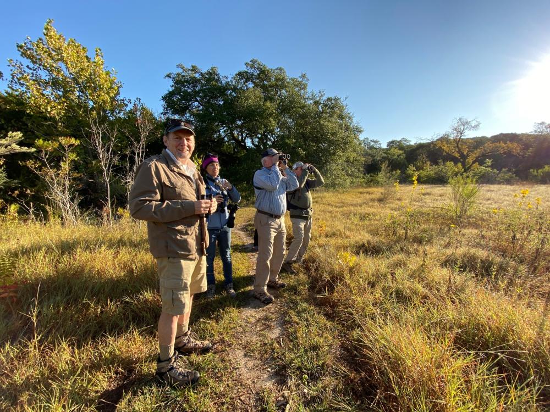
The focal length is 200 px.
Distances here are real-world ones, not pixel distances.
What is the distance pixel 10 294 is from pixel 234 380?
245 centimetres

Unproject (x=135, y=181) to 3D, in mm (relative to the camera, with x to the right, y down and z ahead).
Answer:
(-1010, -181, 1479)

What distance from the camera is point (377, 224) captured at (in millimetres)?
5969

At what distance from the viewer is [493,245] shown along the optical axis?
13.6 ft

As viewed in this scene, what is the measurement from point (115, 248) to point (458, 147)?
3571cm

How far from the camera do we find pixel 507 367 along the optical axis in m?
1.63

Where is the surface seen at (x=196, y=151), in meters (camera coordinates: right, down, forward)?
(-5.35, -3.74, 13.99)

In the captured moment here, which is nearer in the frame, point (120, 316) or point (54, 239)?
point (120, 316)

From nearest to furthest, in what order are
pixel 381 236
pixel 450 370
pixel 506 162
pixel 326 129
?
pixel 450 370
pixel 381 236
pixel 326 129
pixel 506 162

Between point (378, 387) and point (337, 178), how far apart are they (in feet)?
42.2

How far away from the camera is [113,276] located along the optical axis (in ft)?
8.99

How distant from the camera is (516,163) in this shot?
85.1 ft

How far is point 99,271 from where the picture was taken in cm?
278

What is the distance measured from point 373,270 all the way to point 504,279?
1.70 meters

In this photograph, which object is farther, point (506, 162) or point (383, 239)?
point (506, 162)

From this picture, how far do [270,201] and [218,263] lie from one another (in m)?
1.99

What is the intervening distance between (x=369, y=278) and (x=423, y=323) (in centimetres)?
92

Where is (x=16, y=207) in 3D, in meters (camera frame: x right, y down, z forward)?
(-6.44, 0.03, 5.11)

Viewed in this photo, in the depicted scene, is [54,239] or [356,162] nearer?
[54,239]

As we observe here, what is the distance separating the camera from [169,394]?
1551 millimetres

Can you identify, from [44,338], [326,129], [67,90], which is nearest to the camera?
[44,338]

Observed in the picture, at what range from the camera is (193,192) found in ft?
5.79

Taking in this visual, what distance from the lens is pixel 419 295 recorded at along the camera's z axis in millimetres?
2551
